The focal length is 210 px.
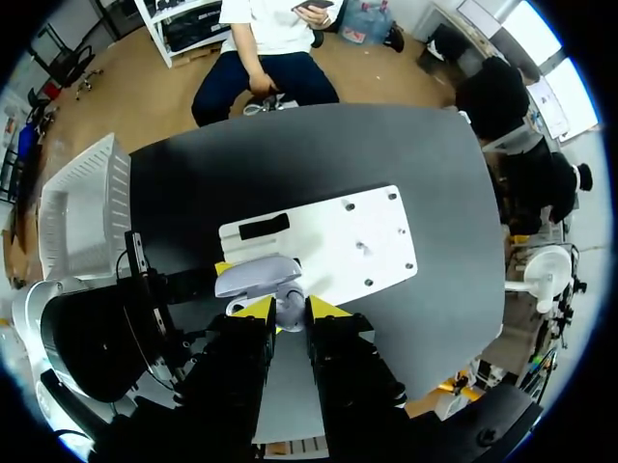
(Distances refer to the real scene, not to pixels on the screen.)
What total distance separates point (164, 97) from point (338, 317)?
1.74 metres

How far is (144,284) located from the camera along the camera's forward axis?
102mm

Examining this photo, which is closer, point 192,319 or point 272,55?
point 192,319

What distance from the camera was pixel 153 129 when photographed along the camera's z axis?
1048 millimetres

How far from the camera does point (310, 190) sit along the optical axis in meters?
0.31

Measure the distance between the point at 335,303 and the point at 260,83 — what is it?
2.815ft

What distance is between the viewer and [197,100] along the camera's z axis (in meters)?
0.59

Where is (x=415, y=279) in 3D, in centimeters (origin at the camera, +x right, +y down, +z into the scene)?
(21.1, 9.8, 31.3)

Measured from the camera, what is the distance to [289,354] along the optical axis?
0.28 meters

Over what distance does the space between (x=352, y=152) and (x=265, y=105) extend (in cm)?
97.4

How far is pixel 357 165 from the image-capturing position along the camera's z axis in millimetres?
326

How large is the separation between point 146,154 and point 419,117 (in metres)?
0.58

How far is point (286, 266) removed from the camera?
106 mm

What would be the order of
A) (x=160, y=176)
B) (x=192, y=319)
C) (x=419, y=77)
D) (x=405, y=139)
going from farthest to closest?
(x=419, y=77) → (x=405, y=139) → (x=160, y=176) → (x=192, y=319)

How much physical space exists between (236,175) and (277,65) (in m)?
0.66

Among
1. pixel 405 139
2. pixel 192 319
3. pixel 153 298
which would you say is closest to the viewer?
pixel 153 298

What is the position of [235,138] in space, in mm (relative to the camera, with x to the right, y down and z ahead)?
(-106, -147, 314)

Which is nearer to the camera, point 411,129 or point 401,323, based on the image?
point 401,323

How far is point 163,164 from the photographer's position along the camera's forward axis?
298mm

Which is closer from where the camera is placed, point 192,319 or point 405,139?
point 192,319

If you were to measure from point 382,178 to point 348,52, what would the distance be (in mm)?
1686

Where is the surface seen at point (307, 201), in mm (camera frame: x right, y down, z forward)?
(15, -36, 312)

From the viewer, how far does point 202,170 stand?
303 millimetres
